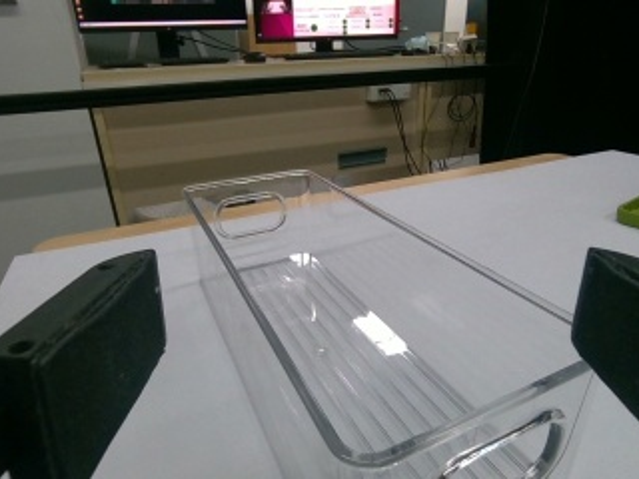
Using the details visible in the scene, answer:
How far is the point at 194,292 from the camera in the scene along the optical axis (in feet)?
1.076

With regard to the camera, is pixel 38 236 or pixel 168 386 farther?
pixel 38 236

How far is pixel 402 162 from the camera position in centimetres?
177.8

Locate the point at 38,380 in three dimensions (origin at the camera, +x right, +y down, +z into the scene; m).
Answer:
(-0.036, 0.018, 0.056)

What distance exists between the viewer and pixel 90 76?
1221 millimetres

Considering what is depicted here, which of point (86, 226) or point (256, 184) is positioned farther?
point (86, 226)

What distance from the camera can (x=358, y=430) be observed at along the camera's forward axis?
0.201 m

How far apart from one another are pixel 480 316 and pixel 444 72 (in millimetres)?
1309

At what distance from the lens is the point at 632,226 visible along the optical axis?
40.5 centimetres

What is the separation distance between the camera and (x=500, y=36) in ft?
4.749

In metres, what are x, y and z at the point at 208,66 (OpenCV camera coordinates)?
(-0.354, -0.552, 1.379)

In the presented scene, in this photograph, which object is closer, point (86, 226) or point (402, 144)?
point (86, 226)

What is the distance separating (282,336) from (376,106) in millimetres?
1494

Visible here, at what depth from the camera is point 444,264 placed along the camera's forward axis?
0.666ft

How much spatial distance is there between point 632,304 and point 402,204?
413 millimetres

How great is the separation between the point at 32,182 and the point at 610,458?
1.444 meters

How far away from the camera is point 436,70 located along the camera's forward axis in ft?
4.334
